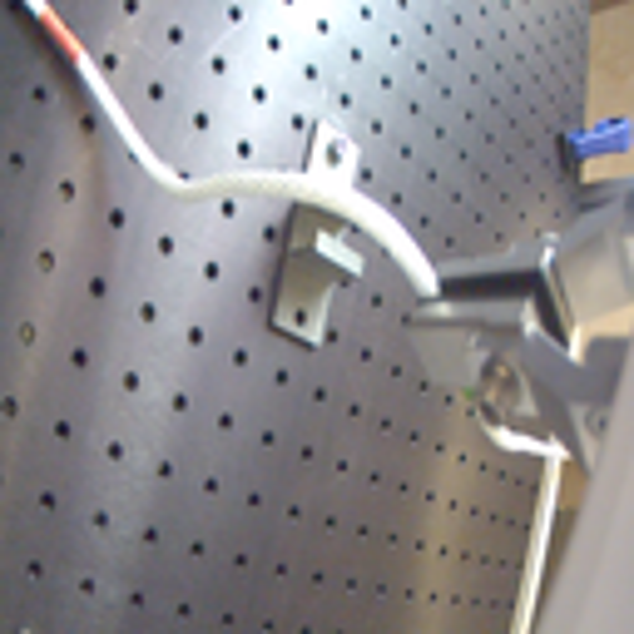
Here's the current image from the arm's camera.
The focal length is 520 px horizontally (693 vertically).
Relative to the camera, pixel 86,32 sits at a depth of twenty centimetres.
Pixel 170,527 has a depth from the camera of twenty-three centimetres.
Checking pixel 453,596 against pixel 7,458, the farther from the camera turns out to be pixel 453,596.
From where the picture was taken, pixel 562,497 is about one hundred five centimetres away.
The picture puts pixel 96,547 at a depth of twenty-one centimetres.
